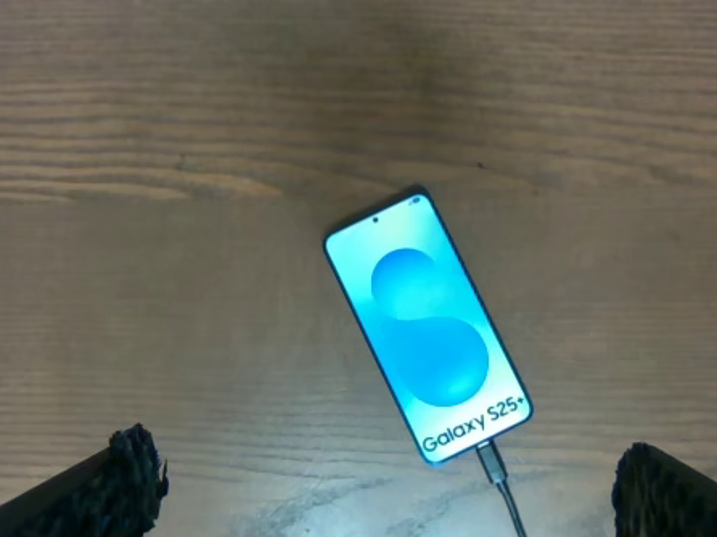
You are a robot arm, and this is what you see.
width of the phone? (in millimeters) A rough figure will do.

I'd estimate 73 mm.

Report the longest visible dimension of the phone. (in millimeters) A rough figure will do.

158 mm, roughly.

